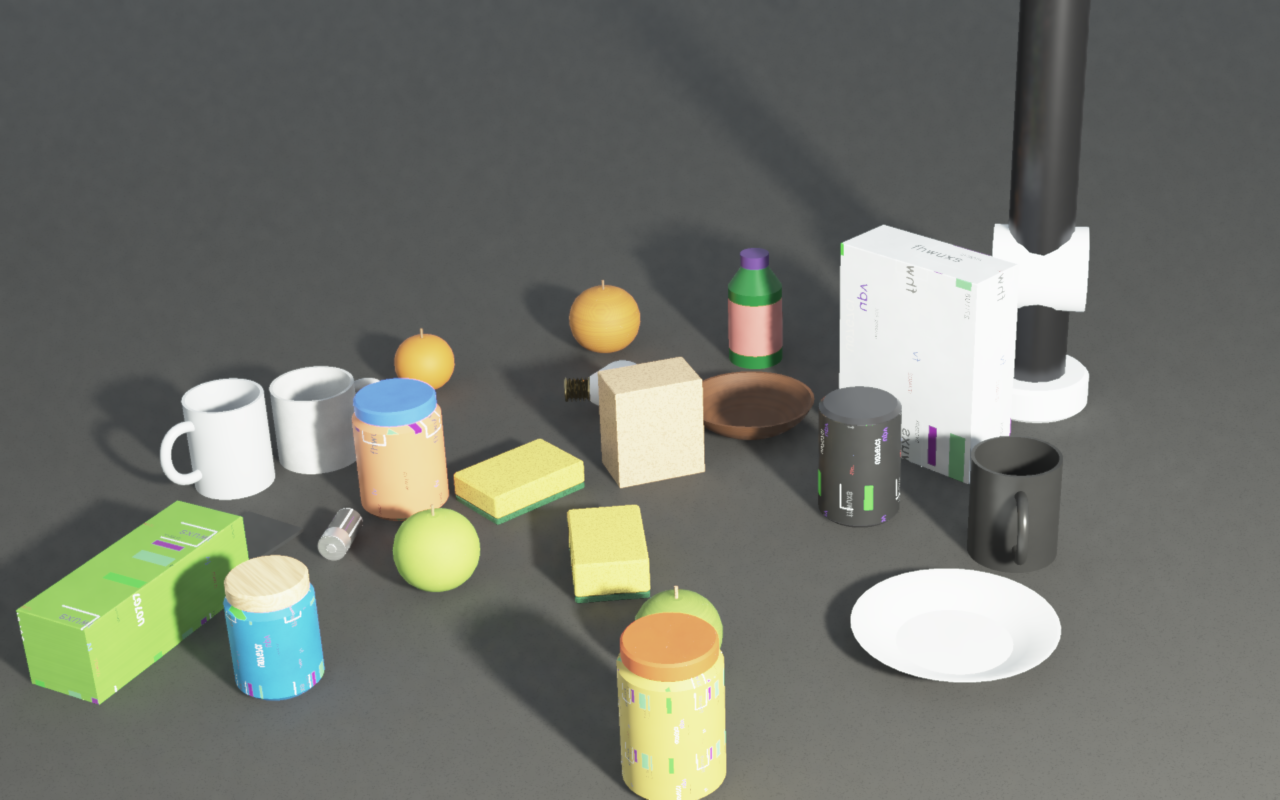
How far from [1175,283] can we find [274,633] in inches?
46.94

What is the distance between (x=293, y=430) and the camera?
1821 mm

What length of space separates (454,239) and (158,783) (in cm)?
110.9

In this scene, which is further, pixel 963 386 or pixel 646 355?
pixel 646 355

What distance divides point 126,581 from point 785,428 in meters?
0.65

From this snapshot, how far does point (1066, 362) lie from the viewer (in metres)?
1.92

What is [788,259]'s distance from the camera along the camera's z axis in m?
2.29

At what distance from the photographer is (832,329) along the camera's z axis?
6.888ft

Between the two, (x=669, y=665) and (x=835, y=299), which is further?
(x=835, y=299)

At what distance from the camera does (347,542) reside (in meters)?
1.69

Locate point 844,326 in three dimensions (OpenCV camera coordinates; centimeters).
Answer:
(19.6, -7.1, 181.5)

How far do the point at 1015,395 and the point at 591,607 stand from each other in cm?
52.2

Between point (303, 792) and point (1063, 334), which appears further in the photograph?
point (1063, 334)

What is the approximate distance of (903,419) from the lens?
1.80 metres

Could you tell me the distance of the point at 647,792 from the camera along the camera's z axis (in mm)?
1355

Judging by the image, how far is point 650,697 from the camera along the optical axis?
1.32m

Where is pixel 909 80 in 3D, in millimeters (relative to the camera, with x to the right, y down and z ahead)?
(418, -496, 2936)

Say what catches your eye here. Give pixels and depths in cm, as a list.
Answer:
- box (651, 421): 176.9 cm
- sponge (608, 554): 160.6 cm
